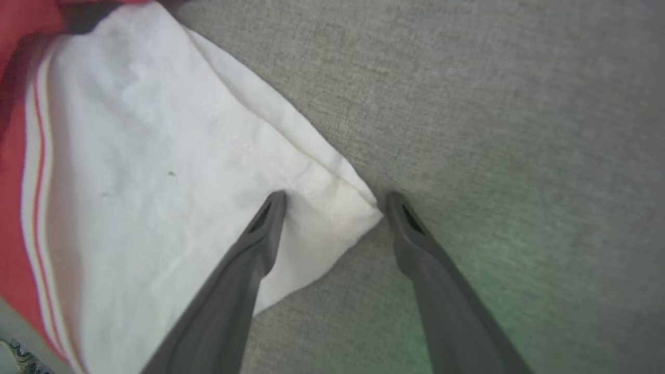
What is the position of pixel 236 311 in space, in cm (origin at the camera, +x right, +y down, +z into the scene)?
(-2.4, 3.3, 6.4)

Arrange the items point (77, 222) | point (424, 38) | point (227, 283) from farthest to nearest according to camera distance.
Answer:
point (77, 222)
point (424, 38)
point (227, 283)

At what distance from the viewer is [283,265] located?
0.099m

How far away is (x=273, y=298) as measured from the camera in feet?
0.328

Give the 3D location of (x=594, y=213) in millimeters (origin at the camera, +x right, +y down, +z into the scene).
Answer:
(86, 10, 78)

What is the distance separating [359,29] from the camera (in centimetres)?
9.2

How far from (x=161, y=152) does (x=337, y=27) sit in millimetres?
87

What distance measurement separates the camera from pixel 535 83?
3.20 inches

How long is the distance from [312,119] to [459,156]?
2.11 inches

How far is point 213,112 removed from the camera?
0.325 feet

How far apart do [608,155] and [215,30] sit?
0.493ft

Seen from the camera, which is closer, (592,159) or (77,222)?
(592,159)

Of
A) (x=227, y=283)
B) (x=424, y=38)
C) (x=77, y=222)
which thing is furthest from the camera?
(x=77, y=222)

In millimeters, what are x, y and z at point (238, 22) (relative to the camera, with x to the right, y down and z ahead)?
(-38, -65, 101)

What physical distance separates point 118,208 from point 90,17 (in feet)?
0.276

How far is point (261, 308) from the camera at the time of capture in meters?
0.101

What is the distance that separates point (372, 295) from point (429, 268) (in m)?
0.030

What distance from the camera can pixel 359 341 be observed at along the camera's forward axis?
96 mm

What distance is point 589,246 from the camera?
0.079m

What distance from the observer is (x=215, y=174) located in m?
0.101

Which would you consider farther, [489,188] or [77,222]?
[77,222]

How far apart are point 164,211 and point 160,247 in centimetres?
1.6
